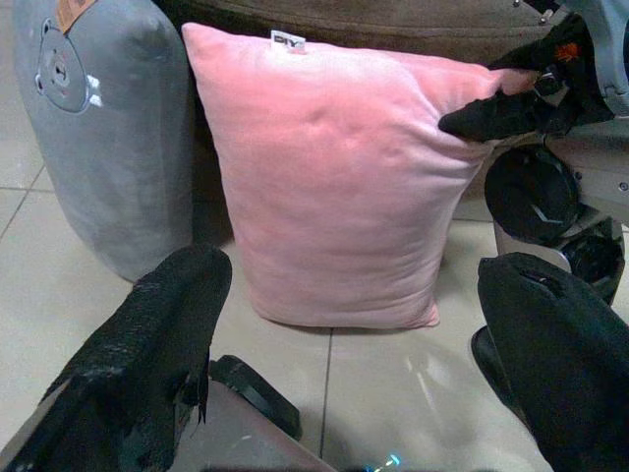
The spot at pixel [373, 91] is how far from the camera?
30.8 centimeters

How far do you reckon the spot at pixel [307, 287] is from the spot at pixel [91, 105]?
29.4 centimeters

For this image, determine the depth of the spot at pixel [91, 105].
37.1 centimeters

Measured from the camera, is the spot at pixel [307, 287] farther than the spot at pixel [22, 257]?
no

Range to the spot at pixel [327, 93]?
31.1 centimeters

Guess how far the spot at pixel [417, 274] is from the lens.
47.4 centimeters

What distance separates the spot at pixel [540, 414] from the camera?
7.9 centimeters

